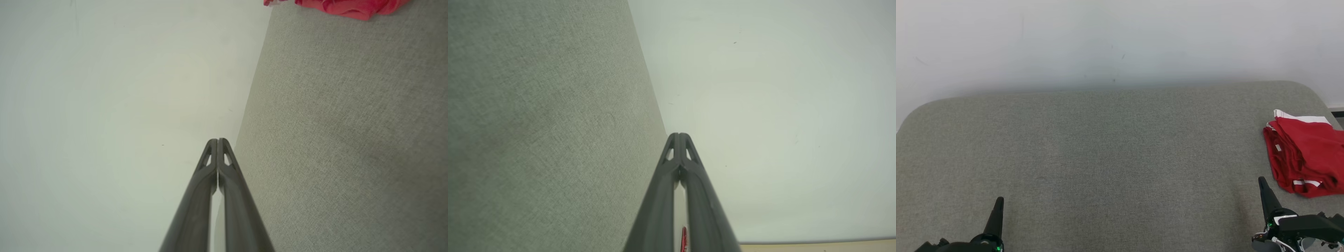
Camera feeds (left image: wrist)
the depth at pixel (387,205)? 12.1 cm.
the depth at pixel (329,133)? 17.8 cm.
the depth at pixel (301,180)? 21.0 cm.
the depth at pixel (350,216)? 14.7 cm.
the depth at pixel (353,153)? 15.2 cm.
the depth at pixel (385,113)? 13.0 cm.
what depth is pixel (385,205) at 12.3 cm.
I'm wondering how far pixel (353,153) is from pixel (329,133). 3.3 cm.
